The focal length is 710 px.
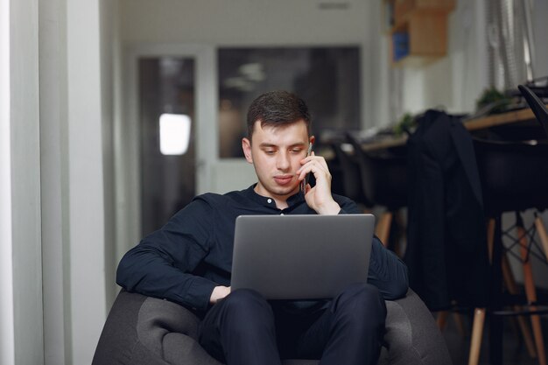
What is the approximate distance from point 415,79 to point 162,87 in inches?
98.1

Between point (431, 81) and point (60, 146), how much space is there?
4167 mm

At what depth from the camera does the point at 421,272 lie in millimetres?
2619

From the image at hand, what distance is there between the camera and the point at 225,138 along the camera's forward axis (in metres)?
7.16

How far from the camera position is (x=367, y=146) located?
14.7 ft

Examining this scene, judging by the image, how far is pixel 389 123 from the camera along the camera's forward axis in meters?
6.68

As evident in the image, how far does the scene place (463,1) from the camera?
515 centimetres

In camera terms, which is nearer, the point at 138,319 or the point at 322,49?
the point at 138,319

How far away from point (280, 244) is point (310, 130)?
52 centimetres

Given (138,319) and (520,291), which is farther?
(520,291)

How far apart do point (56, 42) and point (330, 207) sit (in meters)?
1.10

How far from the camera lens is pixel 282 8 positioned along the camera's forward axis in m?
7.14

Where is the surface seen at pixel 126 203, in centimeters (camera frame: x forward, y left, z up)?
(665, 139, -20)

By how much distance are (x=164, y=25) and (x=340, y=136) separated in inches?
84.7

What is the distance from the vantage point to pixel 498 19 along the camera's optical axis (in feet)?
14.7

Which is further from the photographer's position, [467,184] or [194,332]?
[467,184]

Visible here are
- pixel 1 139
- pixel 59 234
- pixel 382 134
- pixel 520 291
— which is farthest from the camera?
pixel 382 134

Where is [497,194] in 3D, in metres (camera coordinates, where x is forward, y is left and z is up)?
(2.45, -0.78, -0.04)

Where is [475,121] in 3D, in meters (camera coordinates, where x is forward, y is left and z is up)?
(2.92, -0.83, 0.25)

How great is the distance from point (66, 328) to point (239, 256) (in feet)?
3.71

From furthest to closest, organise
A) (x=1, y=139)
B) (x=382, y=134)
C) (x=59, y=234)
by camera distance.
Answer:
(x=382, y=134), (x=59, y=234), (x=1, y=139)

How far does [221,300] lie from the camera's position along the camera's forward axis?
1651 millimetres

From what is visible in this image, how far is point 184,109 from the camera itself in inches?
280
